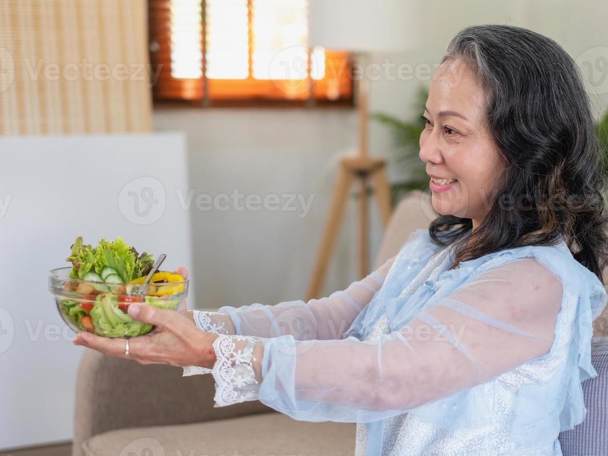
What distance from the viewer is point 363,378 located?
3.65 ft

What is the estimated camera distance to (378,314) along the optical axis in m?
1.48

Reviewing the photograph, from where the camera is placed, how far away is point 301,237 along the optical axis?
3853mm

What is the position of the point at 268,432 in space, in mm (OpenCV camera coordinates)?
(-85, 497, 2062)

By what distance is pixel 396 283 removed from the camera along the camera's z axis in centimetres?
150

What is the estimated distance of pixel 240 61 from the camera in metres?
3.60

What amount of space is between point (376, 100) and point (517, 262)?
2691 millimetres

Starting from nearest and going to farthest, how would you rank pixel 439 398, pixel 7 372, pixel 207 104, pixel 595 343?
pixel 439 398 < pixel 595 343 < pixel 7 372 < pixel 207 104

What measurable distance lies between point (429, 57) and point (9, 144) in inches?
77.9

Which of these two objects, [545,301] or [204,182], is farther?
[204,182]

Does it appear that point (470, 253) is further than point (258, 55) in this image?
No

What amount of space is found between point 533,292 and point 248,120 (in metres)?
2.58

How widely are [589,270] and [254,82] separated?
250cm

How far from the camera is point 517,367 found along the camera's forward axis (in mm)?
1207

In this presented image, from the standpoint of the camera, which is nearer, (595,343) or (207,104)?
(595,343)

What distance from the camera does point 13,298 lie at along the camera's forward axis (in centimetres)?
285

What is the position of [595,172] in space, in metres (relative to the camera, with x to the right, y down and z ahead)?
(0.47, -0.09, 1.34)

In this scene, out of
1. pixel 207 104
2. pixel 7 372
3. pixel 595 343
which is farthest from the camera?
pixel 207 104

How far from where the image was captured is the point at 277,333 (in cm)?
154

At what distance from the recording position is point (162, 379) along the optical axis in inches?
83.1

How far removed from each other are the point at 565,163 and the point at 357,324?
1.64ft

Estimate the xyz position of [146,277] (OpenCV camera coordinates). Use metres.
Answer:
(-0.24, 0.08, 1.29)

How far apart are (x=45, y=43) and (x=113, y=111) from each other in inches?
12.6
